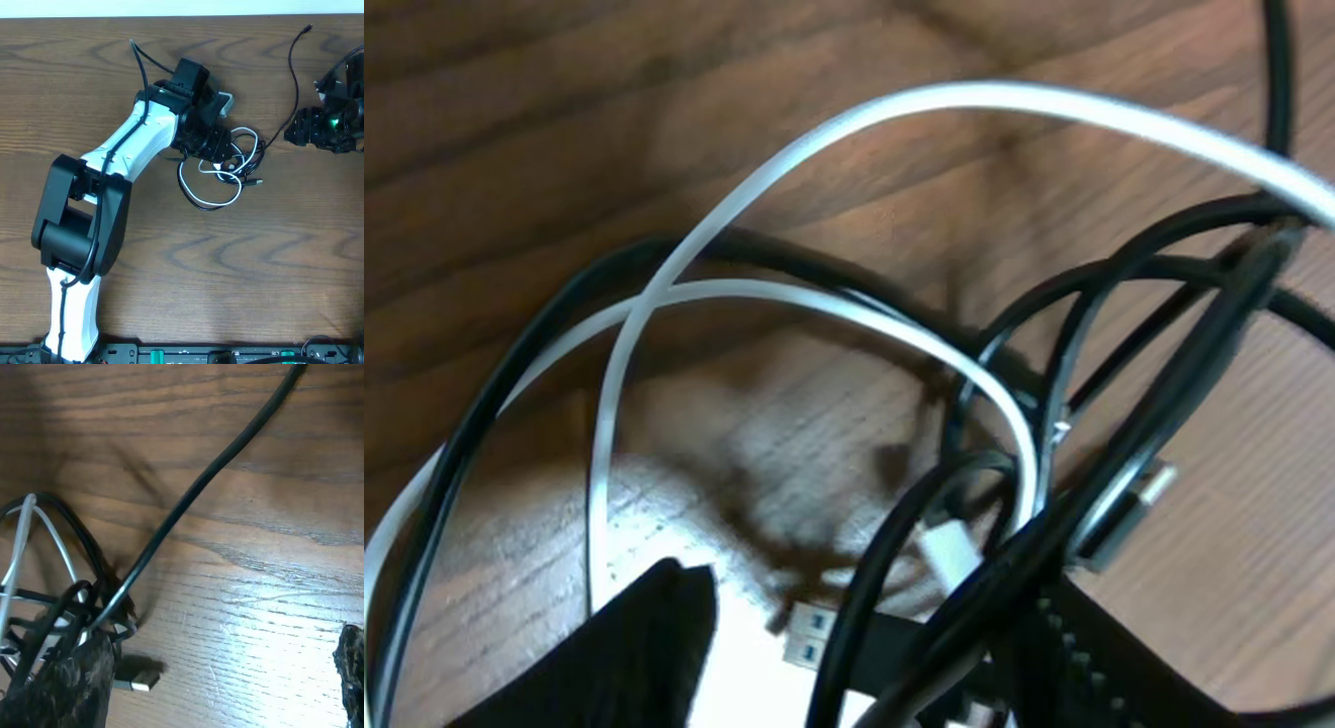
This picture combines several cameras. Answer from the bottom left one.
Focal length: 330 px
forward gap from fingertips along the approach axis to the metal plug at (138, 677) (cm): 7.0
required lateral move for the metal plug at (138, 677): left
